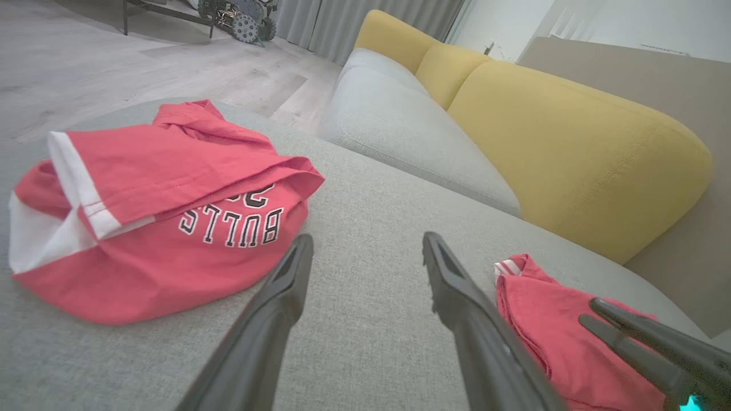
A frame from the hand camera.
Q: Between the garment at [548, 325] and point [509, 127], which is at greater depth?
A: Point [509, 127]
Q: By what amount is point [296, 17] deeper than point [410, 221]? (in centimetres)
A: 269.9 centimetres
Q: Please report the distance between the lens and point [165, 379]. (in centimetres)
A: 13.7 centimetres
Q: 40 centimetres: is point [437, 121] farther than that from the camera?
A: Yes
Q: Which is nearest the camera out of point [92, 382] and point [264, 99]?
A: Point [92, 382]
